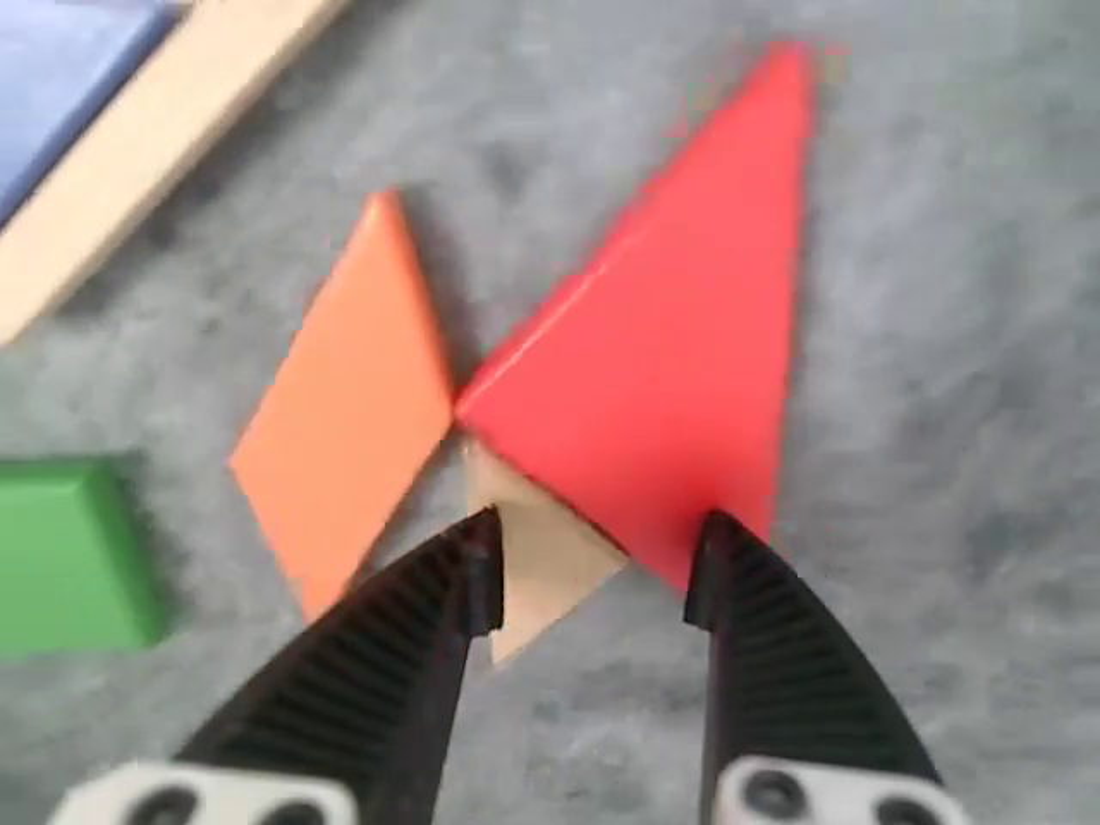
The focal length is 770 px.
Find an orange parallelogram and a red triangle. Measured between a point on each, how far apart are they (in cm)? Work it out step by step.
Orange parallelogram: at (344, 413), depth ≈ 12.0 cm
Red triangle: at (662, 354), depth ≈ 11.4 cm
Difference across the image ≈ 4.9 cm
Depth difference = 12.0 - 11.4 = 0.6 cm
Distance = sqrt(difference across the image^2 + depth difference^2) = sqrt(4.9^2 + 0.6^2) = 4.9 cm
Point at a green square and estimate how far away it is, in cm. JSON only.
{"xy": [61, 557], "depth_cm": 12.8}
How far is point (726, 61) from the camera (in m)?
0.095
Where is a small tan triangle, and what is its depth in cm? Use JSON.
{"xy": [538, 568], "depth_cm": 13.4}
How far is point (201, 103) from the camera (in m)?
0.099
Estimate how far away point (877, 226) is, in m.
0.103
